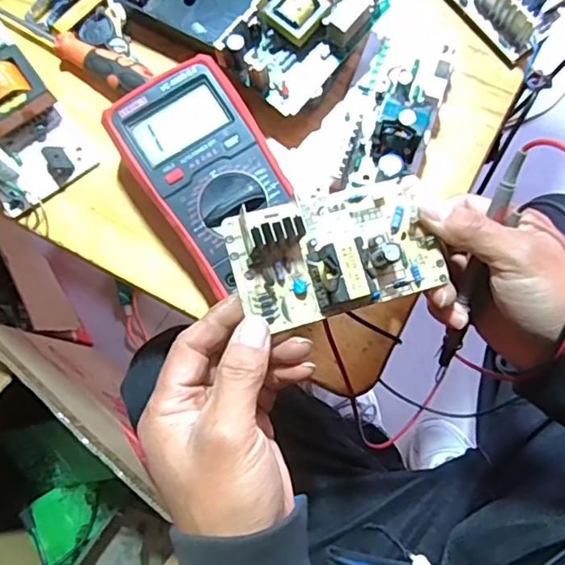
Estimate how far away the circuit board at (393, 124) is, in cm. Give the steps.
Edges: (389, 39), (344, 188)
Physical span ≈ 11.7 cm
Span in the image = √((389 − 344)² + (188 − 39)²) = 156 px
Focal length ≈ 560 px
Depth = focal length × physical span / span in the image = 560 × 11.7 / 156 = 42.0 cm
